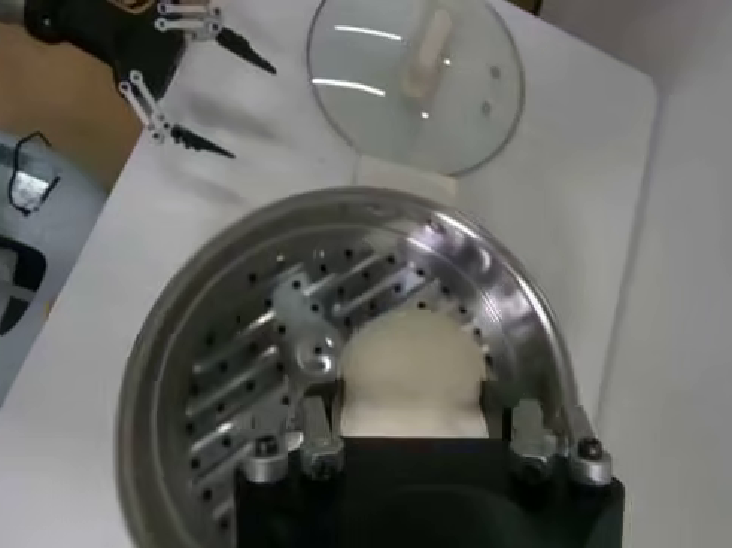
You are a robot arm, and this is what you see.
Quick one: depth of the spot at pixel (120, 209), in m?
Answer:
0.505 metres or so.
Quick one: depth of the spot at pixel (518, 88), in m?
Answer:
0.620 metres or so.
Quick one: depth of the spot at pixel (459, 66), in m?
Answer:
0.612 metres or so.
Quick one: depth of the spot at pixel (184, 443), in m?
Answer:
0.344 metres or so.
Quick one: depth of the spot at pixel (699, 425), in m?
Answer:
0.438 metres or so.
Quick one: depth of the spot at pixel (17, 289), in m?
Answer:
0.915 metres or so.
